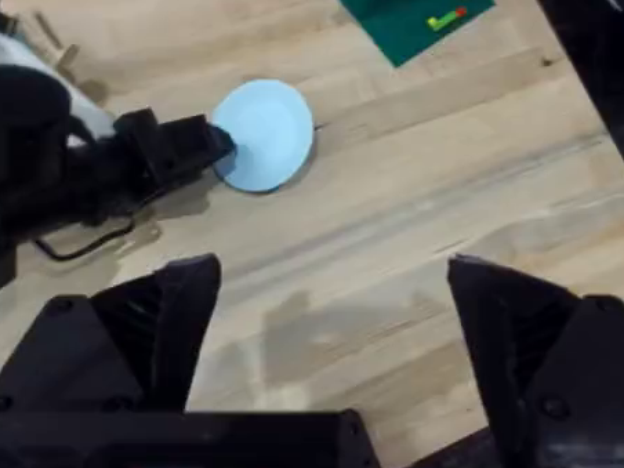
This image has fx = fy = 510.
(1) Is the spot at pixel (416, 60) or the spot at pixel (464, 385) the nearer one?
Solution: The spot at pixel (464, 385) is closest.
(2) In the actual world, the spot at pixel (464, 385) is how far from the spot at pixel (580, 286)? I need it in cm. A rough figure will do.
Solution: Roughly 17 centimetres.
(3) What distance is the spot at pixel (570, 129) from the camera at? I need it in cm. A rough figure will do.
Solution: Roughly 58 centimetres.
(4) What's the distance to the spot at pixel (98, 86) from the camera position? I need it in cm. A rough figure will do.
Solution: Its depth is about 54 centimetres.
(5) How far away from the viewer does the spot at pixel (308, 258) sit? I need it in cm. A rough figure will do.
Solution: I'd estimate 51 centimetres.
